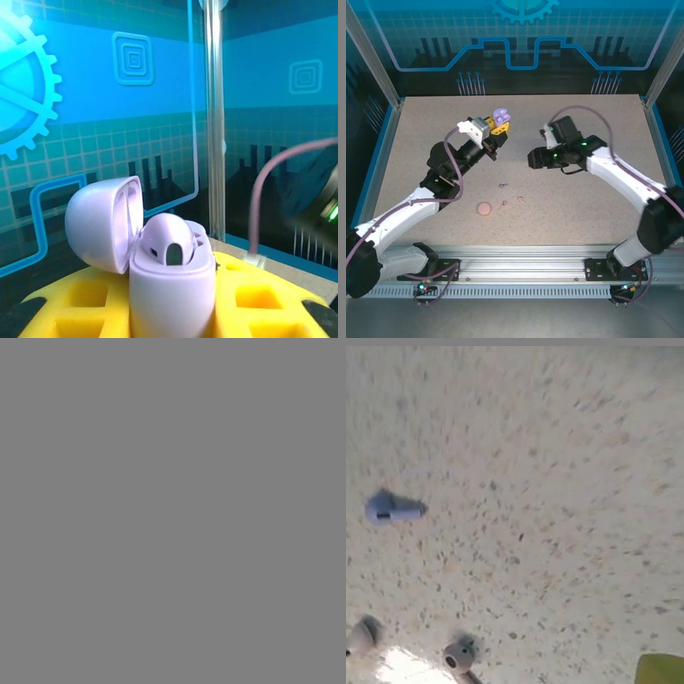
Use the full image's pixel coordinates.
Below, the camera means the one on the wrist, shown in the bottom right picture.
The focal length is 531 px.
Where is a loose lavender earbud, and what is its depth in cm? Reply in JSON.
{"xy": [394, 508], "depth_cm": 28.6}
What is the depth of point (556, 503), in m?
0.255
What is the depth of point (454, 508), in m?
0.277
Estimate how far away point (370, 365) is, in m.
0.305
